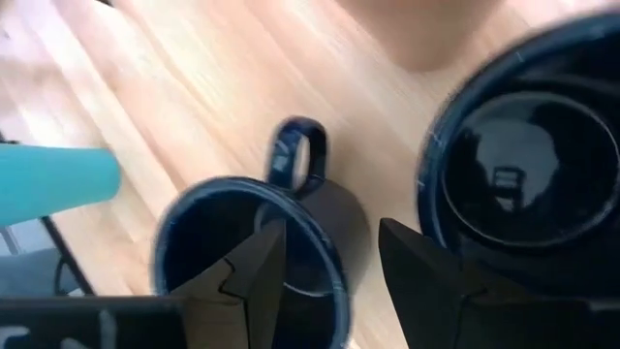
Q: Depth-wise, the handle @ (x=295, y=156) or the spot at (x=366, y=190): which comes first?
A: The handle @ (x=295, y=156)
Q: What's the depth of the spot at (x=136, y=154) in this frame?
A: 335mm
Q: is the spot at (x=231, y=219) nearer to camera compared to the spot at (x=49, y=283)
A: Yes
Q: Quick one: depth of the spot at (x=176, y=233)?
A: 157mm
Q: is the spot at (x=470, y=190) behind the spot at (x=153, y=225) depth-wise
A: No
